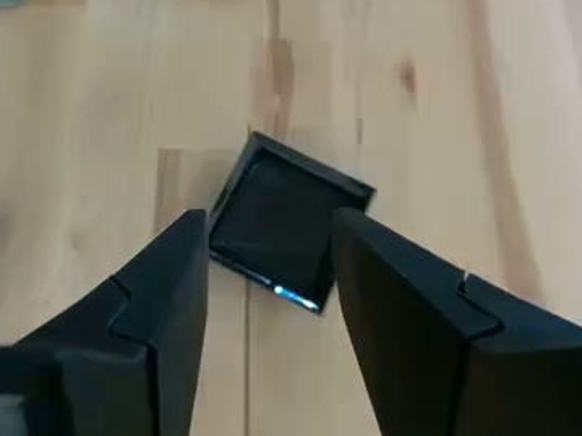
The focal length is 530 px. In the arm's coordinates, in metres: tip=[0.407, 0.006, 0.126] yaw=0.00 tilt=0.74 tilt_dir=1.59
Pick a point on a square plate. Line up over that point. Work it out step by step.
Square plate: pixel (274, 240)
Going straight down, the gripper lands at: (262, 300)
Error right in the picture ~ 0.005 m
Error up in the picture ~ 0.025 m
Picture right, in the arm's axes = (cos(yaw), sin(yaw)) = (cos(0.00), sin(0.00)) = (1.000, 0.000)
Picture up, in the arm's axes = (-sin(yaw), cos(yaw)) = (0.000, 1.000)
Move = error right * picture right + error up * picture up = 0.005 * (1.000, 0.000) + 0.025 * (0.000, 1.000) = (0.005, 0.025) m
Goal = tip + move = (0.407, 0.006) + (0.005, 0.025) = (0.412, 0.031) m
Distance to move = sqrt(0.005**2 + 0.025**2) = 0.025 m
Lined up to begin with (within 0.02 m)? 0.025 >= 0.02, so no
